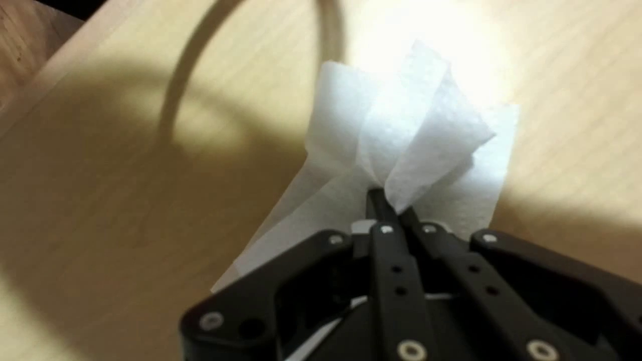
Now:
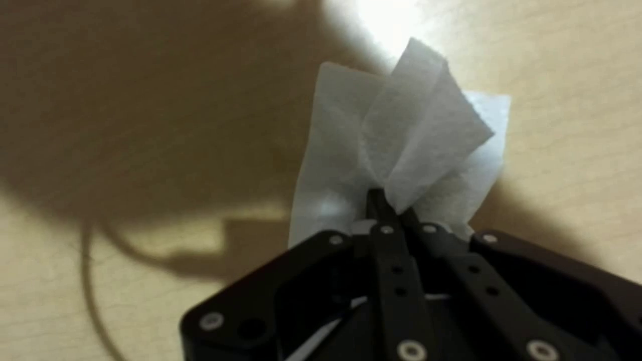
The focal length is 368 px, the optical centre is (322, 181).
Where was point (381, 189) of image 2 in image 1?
moved
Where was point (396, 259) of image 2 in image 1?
on the gripper
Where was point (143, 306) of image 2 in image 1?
out of view
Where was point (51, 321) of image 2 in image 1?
out of view
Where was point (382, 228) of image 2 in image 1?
on the gripper
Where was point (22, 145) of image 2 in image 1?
out of view
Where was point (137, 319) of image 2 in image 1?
out of view
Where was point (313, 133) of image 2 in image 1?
moved
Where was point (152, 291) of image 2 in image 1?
out of view
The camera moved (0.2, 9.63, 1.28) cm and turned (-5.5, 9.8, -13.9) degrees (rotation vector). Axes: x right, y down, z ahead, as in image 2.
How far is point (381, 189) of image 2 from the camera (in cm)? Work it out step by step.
Match in image 1: it moved, so can't triangulate
Depth ~ 16.7 cm
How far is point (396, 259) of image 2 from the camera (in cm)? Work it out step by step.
Match in image 1: it moves with the camera, so can't triangulate
Depth ~ 10.3 cm
